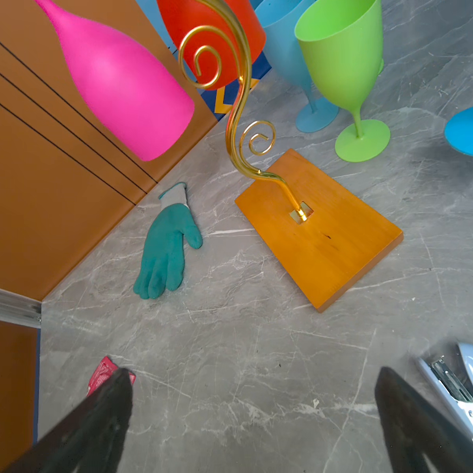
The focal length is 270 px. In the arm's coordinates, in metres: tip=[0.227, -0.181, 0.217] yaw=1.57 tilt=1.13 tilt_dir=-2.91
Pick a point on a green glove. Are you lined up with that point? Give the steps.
Green glove: at (162, 265)
Spot straight below the gripper: (351, 412)
Gap right in the image ≈ -0.258 m
Gap up in the image ≈ 0.199 m
Image right, in the arm's axes = (cos(yaw), sin(yaw)) = (cos(1.57), sin(1.57)) = (0.001, 1.000)
Image up, in the arm's axes = (-sin(yaw), cos(yaw)) = (-1.000, 0.001)
Move = gap right × image right + gap up × image up = -0.258 × (0.001, 1.000) + 0.199 × (-1.000, 0.001) = (-0.199, -0.258) m
New position = tip + move = (0.227, -0.181) + (-0.199, -0.258) = (0.028, -0.439) m
Distance to move = √((-0.199)² + (-0.258)²) = 0.326 m
Lined up (within 0.02 m)? 0.326 ≥ 0.02, so no
